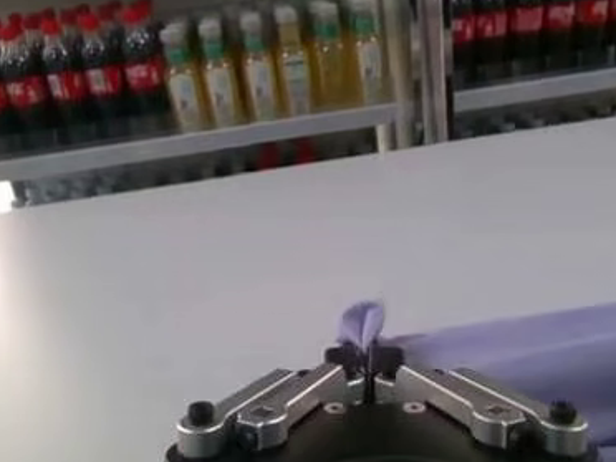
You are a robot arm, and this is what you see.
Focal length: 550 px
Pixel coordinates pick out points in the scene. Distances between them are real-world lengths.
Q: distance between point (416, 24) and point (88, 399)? Straight line: 33.5 in.
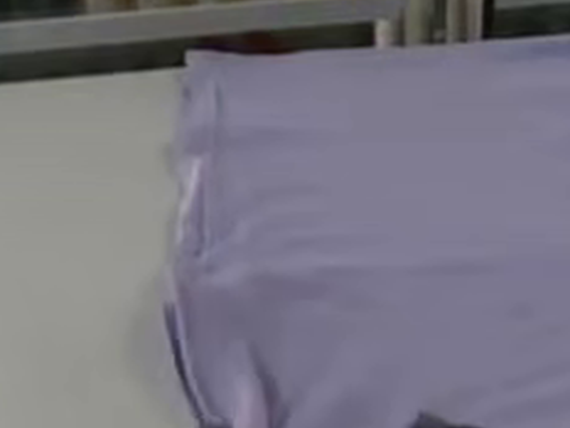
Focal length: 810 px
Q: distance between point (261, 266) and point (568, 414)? Straight line: 5.3 in.
